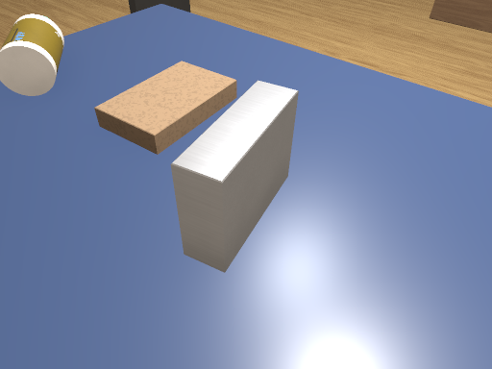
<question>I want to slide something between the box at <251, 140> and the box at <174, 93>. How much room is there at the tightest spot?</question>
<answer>95 mm</answer>
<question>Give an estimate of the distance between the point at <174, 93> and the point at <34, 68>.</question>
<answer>184 mm</answer>
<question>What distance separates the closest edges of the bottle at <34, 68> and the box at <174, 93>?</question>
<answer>102 mm</answer>
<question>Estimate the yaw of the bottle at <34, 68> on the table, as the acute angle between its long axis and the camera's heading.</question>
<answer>15 degrees</answer>
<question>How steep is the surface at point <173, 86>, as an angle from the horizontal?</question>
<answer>0 degrees</answer>
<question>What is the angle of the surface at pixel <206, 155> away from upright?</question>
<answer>90 degrees</answer>
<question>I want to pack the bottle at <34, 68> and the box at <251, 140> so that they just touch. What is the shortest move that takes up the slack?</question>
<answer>290 mm</answer>
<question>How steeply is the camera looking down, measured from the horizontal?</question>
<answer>43 degrees</answer>
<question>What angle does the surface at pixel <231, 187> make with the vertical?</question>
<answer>0 degrees</answer>
